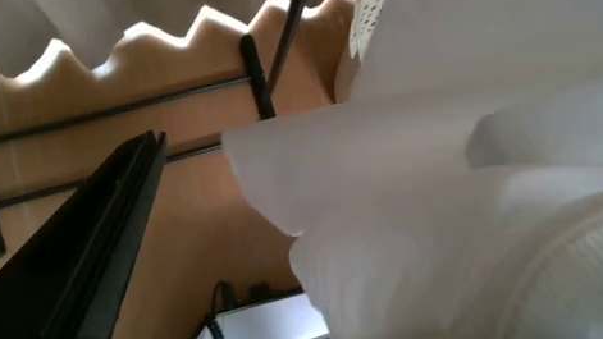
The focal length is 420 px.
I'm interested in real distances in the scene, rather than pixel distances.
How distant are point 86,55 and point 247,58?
411mm

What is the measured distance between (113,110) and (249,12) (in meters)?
0.446

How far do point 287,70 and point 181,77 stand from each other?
298 mm

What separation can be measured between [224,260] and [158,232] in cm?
18.6

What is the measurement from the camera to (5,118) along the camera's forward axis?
3.408 feet

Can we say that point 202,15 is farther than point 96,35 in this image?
Yes

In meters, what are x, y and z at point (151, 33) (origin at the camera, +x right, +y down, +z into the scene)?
(-0.418, -0.379, 1.144)

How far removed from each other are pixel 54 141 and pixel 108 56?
26.1cm

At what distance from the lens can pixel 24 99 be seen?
1.053m

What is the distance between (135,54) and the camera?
1.127 metres

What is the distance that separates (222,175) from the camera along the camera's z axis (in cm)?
112.3

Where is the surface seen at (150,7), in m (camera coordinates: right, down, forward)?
(-0.366, -0.394, 0.991)

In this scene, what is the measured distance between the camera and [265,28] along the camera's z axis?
1.212 m

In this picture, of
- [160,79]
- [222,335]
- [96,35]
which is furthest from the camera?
[160,79]

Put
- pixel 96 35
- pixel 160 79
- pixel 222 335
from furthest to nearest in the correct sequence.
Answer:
1. pixel 160 79
2. pixel 96 35
3. pixel 222 335

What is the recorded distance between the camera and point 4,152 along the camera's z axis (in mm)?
1029

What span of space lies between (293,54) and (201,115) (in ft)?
1.056

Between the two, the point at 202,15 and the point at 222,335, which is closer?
the point at 222,335

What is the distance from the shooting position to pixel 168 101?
1.125 meters

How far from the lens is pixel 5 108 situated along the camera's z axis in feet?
3.417

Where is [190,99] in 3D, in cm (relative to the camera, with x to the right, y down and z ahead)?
(-30.7, -19.4, 113.7)

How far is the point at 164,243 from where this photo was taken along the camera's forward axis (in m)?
1.073

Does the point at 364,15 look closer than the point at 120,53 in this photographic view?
Yes
